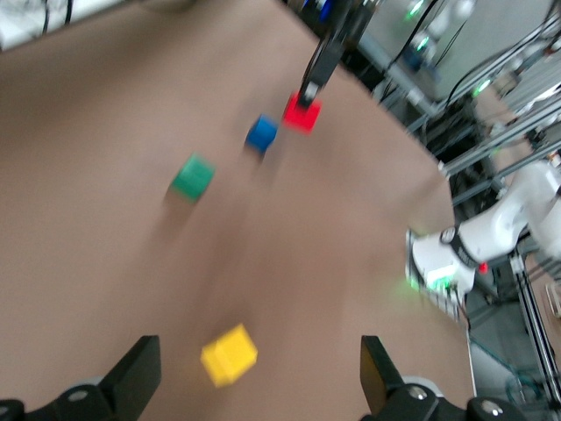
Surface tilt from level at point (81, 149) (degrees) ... 0
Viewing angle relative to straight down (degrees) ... 49
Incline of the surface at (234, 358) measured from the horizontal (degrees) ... 9
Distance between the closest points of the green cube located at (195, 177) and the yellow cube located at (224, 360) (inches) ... 8.8
